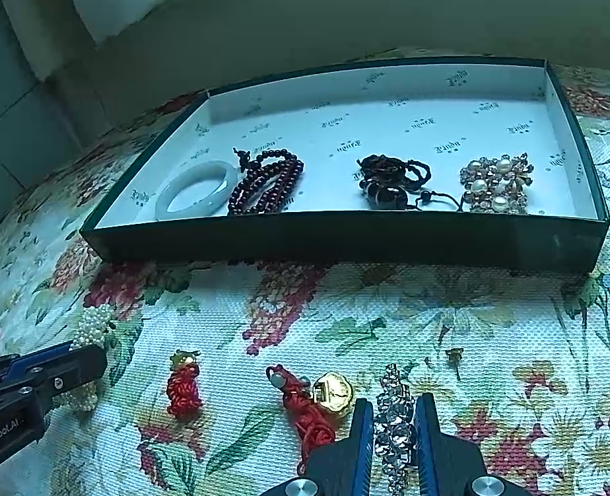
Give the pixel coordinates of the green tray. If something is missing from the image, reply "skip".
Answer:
(325, 244)
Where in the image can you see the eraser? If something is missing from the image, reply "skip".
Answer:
skip
